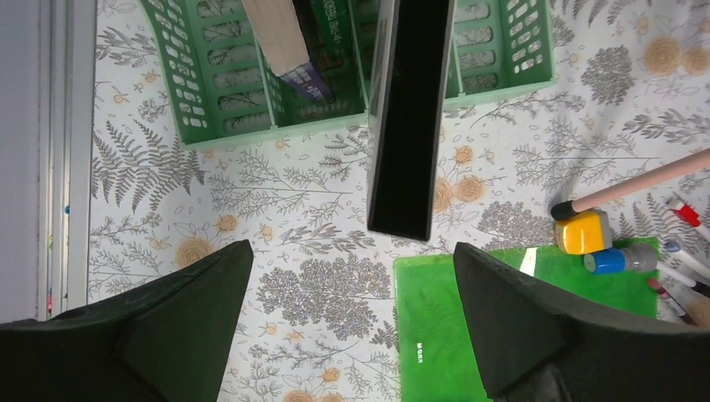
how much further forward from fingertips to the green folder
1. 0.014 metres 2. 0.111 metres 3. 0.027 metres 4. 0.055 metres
4. 0.055 metres

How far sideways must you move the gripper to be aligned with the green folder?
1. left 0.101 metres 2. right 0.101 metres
2. right 0.101 metres

